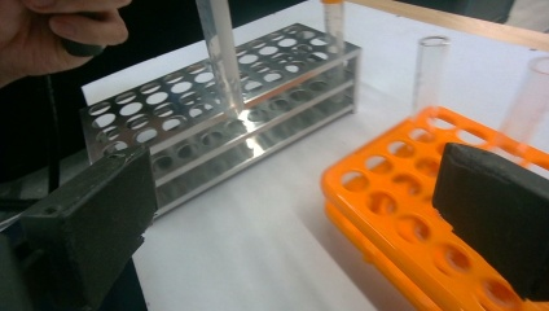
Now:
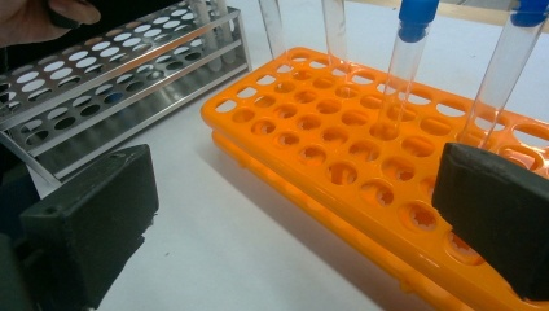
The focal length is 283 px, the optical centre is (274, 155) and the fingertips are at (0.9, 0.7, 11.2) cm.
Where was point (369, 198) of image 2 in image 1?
out of view
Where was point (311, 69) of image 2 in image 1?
[456, 139]
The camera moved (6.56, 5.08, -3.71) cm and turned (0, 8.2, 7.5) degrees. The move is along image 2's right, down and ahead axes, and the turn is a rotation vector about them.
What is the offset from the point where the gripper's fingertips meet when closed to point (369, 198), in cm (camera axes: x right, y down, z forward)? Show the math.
Same point in image 1: out of view, so can't triangulate
Depth by eye ≈ 14.9 cm
Right of the camera = (x − centre x) × depth / focal length = (369 − 274) × 14.9 / 283 = 5.0 cm
Down from the camera = (y − centre y) × depth / focal length = (198 − 155) × 14.9 / 283 = 2.3 cm
Offset = (right, down, depth) − fingertips = (5.0, 2.3, 14.9) − (0.9, 0.7, 11.2) = (4.1, 1.6, 3.7) cm
If I closed now, would that point be between the fingertips? no
